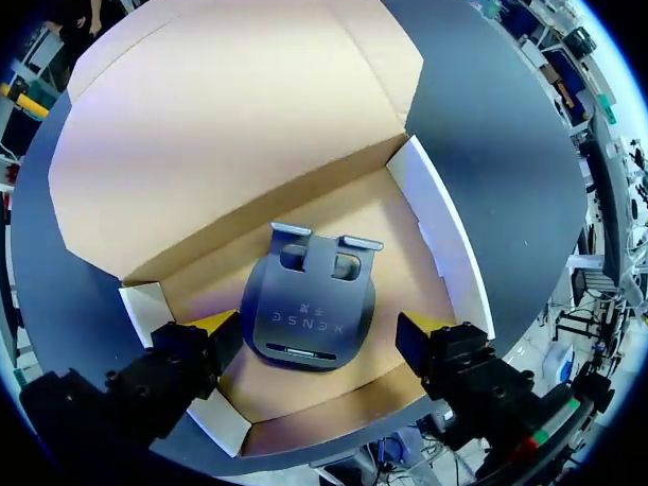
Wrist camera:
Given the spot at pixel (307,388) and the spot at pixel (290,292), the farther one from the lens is the spot at pixel (307,388).
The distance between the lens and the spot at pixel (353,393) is 13.8 cm.
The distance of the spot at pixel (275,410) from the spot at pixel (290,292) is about 10.6 cm.
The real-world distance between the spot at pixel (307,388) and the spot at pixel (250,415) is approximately 5.5 cm.
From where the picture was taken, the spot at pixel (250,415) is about 13.1 cm away.
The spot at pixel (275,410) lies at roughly 13.3 cm from the camera.
